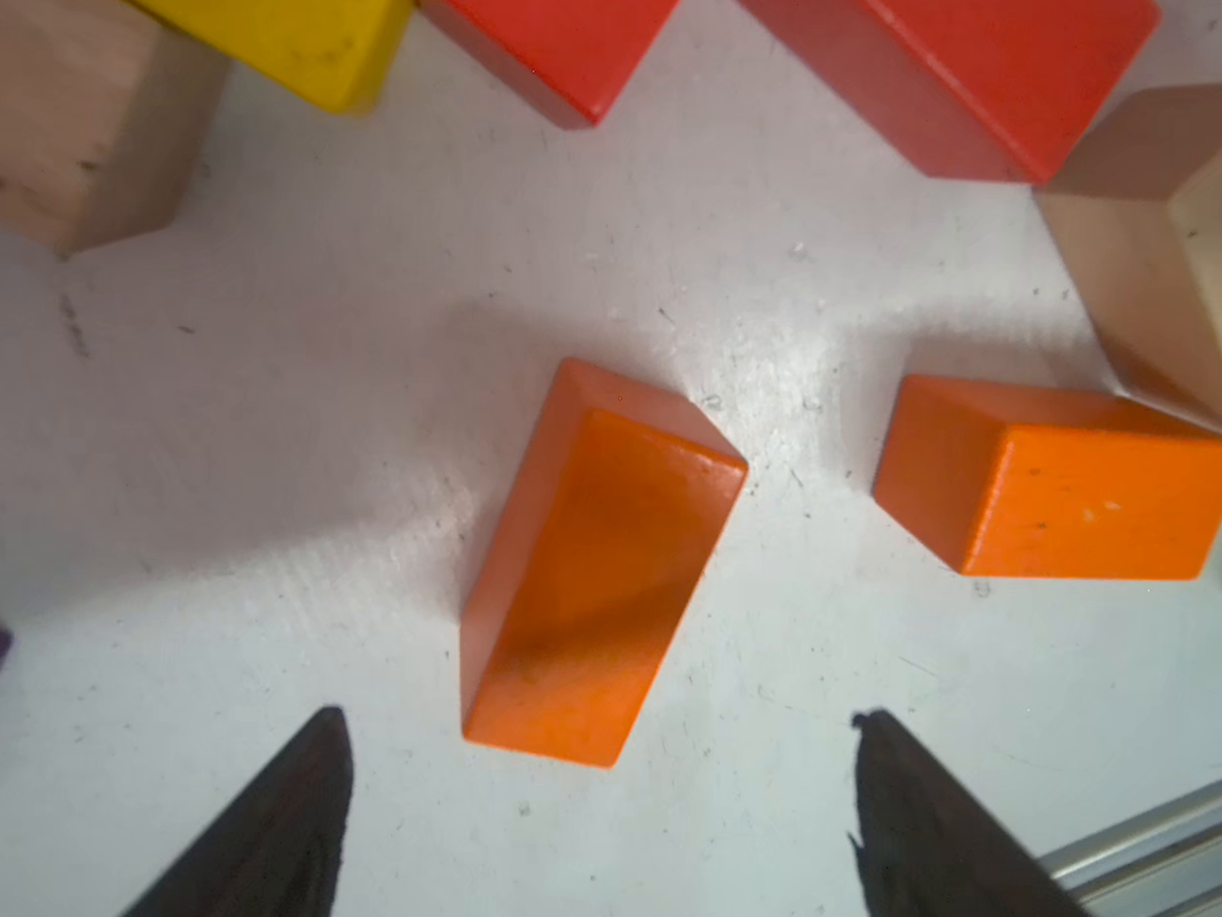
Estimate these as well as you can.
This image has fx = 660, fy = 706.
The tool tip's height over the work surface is 1.8 inches.
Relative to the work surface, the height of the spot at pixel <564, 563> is 1.0 inches.
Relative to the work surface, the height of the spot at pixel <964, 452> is 0.8 inches.
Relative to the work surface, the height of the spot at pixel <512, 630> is 1.0 inches.
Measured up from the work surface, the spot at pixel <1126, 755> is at 0.0 inches.
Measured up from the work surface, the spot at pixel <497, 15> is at 1.1 inches.
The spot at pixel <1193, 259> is 1.0 inches above the work surface.
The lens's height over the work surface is 4.7 inches.
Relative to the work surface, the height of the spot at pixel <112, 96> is 1.1 inches.
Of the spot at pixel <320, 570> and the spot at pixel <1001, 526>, the spot at pixel <320, 570> is lower.
